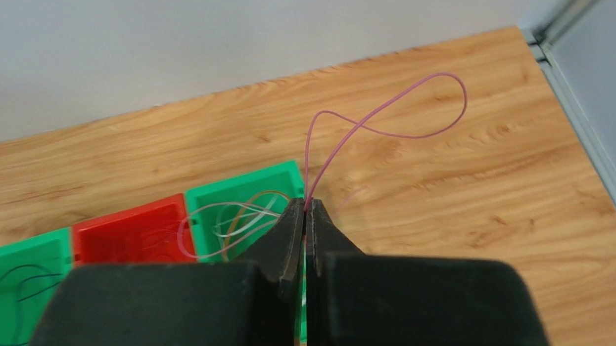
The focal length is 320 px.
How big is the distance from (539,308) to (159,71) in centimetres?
52.0

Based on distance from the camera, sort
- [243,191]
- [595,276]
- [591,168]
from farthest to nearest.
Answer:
[591,168] > [595,276] > [243,191]

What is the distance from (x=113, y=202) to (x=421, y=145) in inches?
16.07

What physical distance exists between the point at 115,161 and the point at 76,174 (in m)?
0.054

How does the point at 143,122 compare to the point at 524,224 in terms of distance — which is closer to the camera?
the point at 524,224

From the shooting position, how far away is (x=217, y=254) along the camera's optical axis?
0.336 metres

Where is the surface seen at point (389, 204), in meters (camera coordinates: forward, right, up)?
(0.397, 0.100, -0.039)

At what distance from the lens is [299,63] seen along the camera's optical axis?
432 mm

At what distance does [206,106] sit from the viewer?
0.445 metres

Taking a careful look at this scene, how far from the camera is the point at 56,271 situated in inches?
15.02

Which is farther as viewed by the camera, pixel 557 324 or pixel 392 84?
pixel 392 84

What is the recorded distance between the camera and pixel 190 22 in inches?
12.89

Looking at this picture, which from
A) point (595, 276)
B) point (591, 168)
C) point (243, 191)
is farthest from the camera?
point (591, 168)

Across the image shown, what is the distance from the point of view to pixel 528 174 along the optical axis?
0.403 m

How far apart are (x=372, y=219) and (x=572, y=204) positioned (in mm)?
245

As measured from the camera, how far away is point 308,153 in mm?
414

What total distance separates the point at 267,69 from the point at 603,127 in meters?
0.456

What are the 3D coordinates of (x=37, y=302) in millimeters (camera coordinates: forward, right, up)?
(370, -320, -154)

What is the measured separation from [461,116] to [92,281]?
1.517ft

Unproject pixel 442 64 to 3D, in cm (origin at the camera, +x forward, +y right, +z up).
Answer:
(45.3, 19.1, 15.5)

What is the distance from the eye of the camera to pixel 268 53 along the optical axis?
1.314 ft

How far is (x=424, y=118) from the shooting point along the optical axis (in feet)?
1.408
